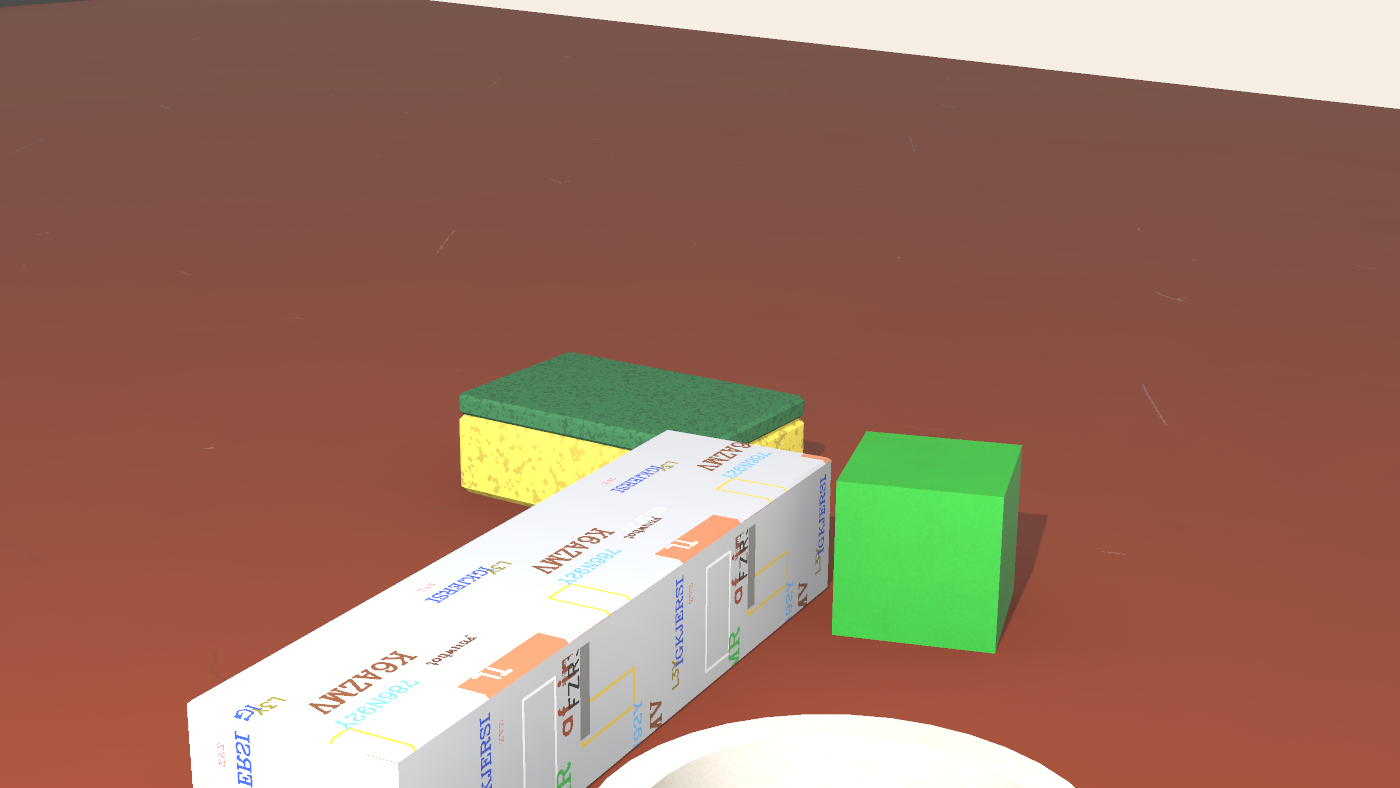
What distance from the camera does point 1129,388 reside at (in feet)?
2.23

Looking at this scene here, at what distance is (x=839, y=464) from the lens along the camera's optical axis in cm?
60.1

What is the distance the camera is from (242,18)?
1.76 metres

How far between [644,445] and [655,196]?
0.51 m

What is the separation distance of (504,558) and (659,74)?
103.8 centimetres

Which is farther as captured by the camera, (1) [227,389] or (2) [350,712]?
(1) [227,389]

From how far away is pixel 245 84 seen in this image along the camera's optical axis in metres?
1.36

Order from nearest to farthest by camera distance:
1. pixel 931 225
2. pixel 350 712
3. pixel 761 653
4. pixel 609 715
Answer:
pixel 350 712 < pixel 609 715 < pixel 761 653 < pixel 931 225

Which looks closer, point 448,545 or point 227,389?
point 448,545

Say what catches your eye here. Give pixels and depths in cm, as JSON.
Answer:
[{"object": "cube", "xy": [926, 541], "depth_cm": 46.6}]

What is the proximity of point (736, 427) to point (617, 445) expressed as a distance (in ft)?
0.11

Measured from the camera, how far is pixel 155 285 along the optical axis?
2.659ft

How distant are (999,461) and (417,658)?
0.554 feet

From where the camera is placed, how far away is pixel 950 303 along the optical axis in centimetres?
79.3

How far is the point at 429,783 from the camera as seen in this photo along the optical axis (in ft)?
1.15

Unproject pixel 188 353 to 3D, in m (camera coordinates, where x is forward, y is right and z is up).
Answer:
(0.713, -0.187, 0.015)

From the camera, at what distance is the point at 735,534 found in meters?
0.45

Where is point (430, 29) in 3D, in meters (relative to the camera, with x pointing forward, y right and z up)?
(1.688, -0.233, 0.315)
